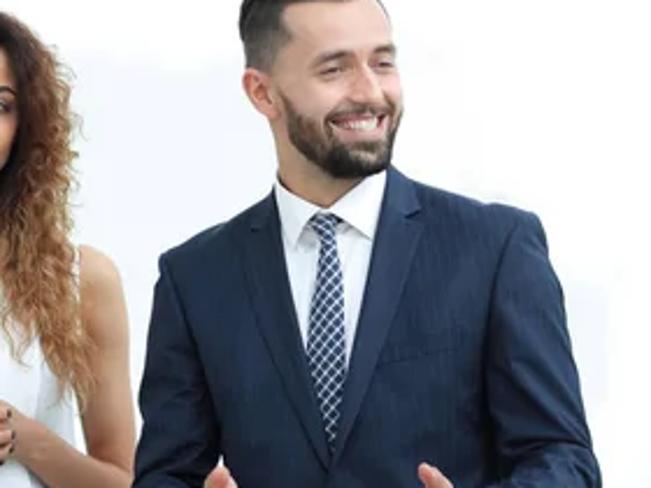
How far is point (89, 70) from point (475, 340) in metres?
2.30

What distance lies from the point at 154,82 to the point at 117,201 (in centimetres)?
32

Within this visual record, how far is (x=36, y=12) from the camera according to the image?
4661mm

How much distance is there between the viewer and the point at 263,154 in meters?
4.72

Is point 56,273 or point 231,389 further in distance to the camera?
point 56,273

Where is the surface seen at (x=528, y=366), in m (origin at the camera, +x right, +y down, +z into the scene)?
(0.29, 0.17, 2.56)

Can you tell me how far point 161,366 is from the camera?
275cm

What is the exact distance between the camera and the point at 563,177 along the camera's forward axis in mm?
4820

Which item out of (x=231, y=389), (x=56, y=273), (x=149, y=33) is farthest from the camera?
(x=149, y=33)

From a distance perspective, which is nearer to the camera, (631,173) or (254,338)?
(254,338)

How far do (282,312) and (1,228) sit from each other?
0.80 meters

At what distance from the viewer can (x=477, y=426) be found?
2609 millimetres

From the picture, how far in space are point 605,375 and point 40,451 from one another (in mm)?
2178

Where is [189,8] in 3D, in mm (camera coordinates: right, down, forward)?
(-347, -602, 4705)

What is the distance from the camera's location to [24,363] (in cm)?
319

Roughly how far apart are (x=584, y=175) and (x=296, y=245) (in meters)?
2.22

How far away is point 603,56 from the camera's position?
484 cm

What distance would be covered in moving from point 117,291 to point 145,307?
1.33 metres

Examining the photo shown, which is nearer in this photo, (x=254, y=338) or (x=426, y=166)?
(x=254, y=338)

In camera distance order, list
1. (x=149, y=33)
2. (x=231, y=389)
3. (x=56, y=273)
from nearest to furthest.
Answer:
(x=231, y=389) → (x=56, y=273) → (x=149, y=33)

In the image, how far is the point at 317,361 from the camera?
8.62ft

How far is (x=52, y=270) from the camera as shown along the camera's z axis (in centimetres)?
323

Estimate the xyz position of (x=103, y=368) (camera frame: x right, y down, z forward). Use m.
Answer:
(-0.40, 0.22, 3.28)
